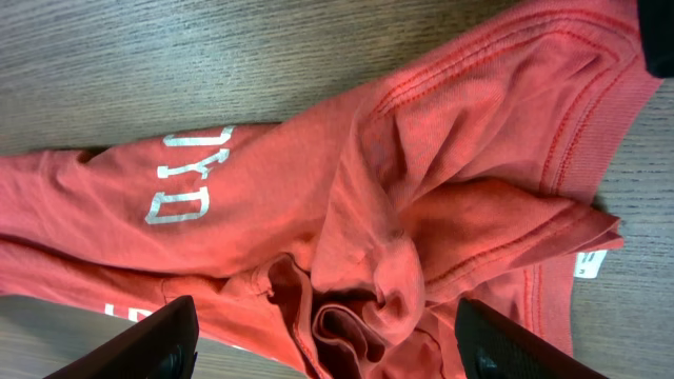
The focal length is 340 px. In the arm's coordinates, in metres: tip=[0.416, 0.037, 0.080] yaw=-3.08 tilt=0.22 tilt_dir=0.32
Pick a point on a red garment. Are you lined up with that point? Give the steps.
Red garment: at (359, 214)
Going straight down, the gripper lands at: (362, 210)
Gap right in the picture: about -0.001 m
Gap up in the picture: about -0.002 m
Picture right, in the arm's axes = (cos(yaw), sin(yaw)) = (cos(-3.08), sin(-3.08)) = (-0.998, -0.062)
Picture up, in the arm's axes = (-sin(yaw), cos(yaw)) = (0.062, -0.998)
Move = gap right * picture right + gap up * picture up = -0.001 * (-0.998, -0.062) + (-0.002) * (0.062, -0.998) = (0.001, 0.002) m
New position = tip + move = (0.416, 0.037) + (0.001, 0.002) = (0.417, 0.039) m
Distance to move = sqrt(0.001^2 + 0.002^2) = 0.002 m
Lined up (within 0.02 m)? 0.002 < 0.02, so yes
